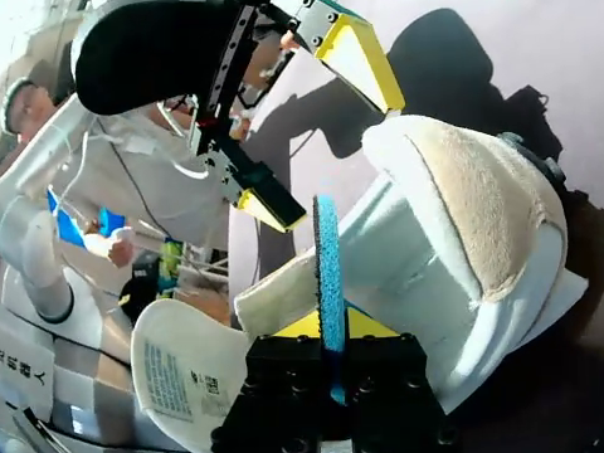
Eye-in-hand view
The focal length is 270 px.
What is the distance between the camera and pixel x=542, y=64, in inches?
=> Roughly 4.0 in.
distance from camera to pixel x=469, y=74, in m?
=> Roughly 0.161 m.
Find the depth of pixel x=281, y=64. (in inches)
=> Roughly 78.8 in.
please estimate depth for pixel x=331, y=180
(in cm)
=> Roughly 30.1 cm.
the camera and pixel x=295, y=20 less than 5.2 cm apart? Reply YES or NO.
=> NO.
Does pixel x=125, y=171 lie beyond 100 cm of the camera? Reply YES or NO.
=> NO.
